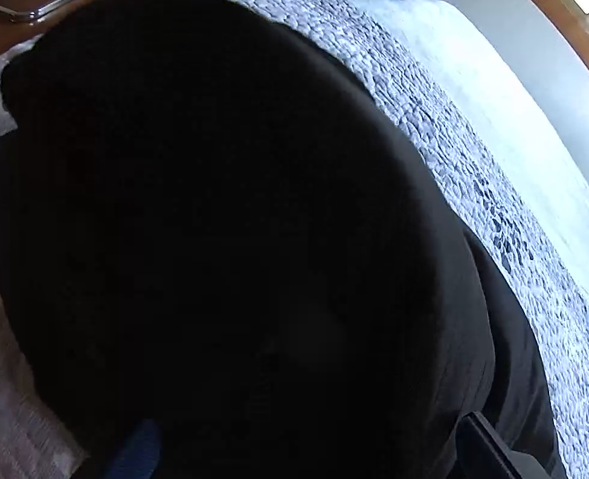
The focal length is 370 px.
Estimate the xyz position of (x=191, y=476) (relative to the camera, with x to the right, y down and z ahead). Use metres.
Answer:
(-0.050, 0.108, 0.143)

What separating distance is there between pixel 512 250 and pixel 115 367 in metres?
0.52

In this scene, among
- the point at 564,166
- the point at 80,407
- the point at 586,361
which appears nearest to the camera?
the point at 80,407

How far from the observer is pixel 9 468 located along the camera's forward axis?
11.1cm

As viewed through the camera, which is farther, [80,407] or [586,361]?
[586,361]

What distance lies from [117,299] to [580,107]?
2.18 metres

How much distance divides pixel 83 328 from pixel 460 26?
4.481ft

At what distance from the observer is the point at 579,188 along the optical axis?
3.419 ft

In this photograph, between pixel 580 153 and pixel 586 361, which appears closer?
pixel 586 361

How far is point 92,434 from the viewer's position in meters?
0.14

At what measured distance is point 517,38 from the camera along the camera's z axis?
4.795ft

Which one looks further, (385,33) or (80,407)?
(385,33)

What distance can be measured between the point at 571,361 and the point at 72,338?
0.66m

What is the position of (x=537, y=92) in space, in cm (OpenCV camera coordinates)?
(125.5, -85.2, 155.4)

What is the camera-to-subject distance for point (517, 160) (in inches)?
28.70

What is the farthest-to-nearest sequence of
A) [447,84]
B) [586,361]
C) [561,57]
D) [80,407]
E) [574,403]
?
1. [561,57]
2. [447,84]
3. [586,361]
4. [574,403]
5. [80,407]

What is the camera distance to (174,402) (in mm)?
146

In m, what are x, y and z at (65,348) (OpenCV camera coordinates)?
(-0.106, 0.045, 0.142)

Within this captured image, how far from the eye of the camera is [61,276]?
0.15 m

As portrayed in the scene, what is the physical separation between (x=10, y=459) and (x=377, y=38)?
694 millimetres

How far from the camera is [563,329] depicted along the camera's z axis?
0.49 meters

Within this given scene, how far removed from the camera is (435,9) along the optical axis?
0.99 metres
